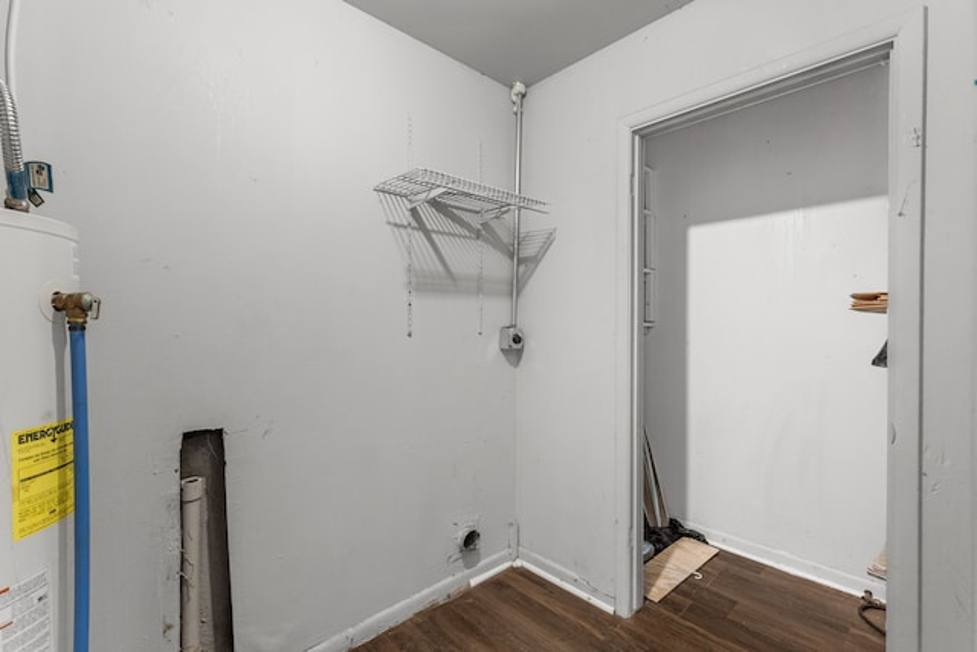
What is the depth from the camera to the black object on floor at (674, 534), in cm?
250.8
